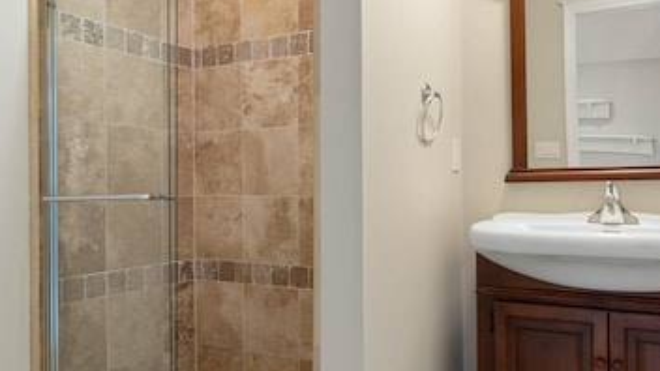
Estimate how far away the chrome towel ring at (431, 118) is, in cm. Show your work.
Edge pixels: (430, 84), (424, 145)
Physical size ≈ 19.7 cm
Size in pixels = √((430 − 424)² + (145 − 84)²) = 61 px
Focal length ≈ 620 px
Depth = focal length × physical size / size in pixels = 620 × 19.7 / 61 = 200.2 cm
